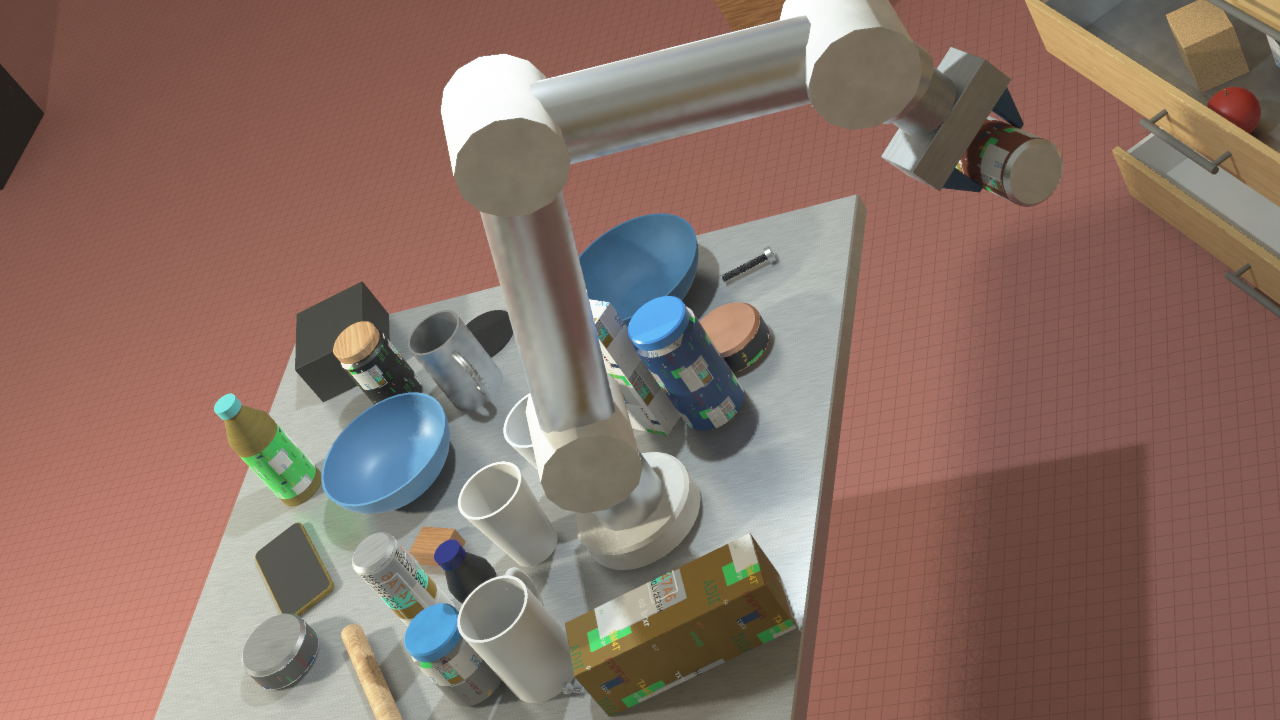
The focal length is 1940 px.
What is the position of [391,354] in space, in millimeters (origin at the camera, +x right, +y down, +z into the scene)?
(-304, -7, 2374)

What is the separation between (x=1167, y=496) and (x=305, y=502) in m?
1.132

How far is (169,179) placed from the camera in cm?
455.0

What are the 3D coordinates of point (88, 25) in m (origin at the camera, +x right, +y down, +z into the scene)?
(-1.534, -0.931, 5.400)

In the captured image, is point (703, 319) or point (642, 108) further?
point (703, 319)

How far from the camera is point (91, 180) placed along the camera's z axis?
474.0 cm

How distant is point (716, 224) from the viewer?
3446 mm

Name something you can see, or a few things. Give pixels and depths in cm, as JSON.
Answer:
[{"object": "jar", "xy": [374, 363], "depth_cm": 235.7}, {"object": "bowl", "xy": [387, 454], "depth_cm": 235.7}]

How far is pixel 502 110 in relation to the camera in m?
1.693

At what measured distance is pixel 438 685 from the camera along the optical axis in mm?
1997

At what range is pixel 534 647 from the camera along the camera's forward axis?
1.930m

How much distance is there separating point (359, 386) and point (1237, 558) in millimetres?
1130

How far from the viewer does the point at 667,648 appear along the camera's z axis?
1.869 meters

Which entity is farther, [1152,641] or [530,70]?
[1152,641]

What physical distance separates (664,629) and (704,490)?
247 mm

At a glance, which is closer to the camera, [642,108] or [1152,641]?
[642,108]

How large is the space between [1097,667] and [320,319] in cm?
109.0

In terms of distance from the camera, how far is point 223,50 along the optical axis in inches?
192.19
